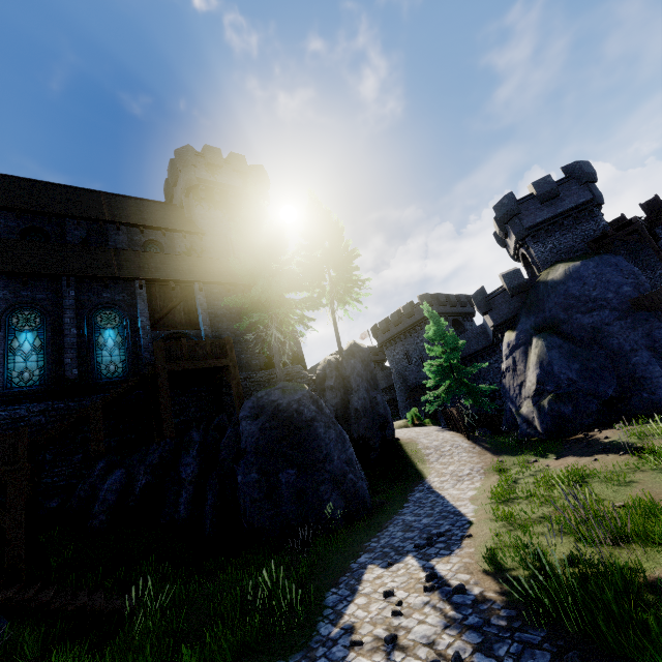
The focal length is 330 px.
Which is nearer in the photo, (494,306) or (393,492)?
(393,492)

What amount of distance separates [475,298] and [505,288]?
277 cm

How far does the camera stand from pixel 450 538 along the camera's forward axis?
8938 millimetres

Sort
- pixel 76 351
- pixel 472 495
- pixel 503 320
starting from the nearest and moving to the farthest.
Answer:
pixel 472 495
pixel 76 351
pixel 503 320

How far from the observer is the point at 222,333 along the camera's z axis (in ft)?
63.4

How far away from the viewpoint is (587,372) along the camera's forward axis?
1845 cm

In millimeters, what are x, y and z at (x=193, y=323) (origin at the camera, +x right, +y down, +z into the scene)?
(-7712, -437, 18625)

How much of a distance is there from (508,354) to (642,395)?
8.17 meters

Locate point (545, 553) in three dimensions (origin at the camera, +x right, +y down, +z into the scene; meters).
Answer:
(4.10, 4.26, 6.33)

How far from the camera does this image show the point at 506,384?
24.0m

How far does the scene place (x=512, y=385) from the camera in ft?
76.5

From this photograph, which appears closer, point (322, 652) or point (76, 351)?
point (322, 652)

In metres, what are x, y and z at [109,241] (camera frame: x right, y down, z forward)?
(-13.94, -5.62, 20.80)

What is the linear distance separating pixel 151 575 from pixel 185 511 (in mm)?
2822

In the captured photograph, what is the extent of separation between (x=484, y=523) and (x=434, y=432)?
14.5 metres

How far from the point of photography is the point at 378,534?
1111cm

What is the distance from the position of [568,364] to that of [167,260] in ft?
81.0

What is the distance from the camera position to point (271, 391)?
47.6 ft

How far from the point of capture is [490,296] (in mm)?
27625

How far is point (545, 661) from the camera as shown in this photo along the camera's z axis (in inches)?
164

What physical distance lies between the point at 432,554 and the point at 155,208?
28.5m

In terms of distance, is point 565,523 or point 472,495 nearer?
point 565,523

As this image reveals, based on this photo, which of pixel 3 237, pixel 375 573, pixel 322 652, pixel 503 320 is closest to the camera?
pixel 322 652
